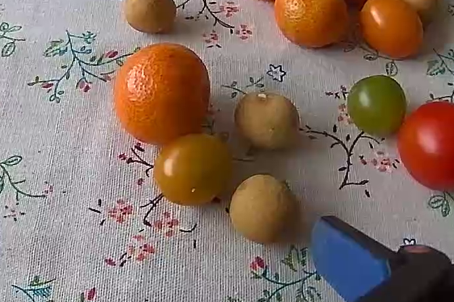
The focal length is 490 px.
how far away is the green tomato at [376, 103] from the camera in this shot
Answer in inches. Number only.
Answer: 7.8
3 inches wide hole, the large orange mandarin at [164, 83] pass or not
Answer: yes
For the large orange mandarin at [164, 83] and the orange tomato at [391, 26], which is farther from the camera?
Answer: orange tomato
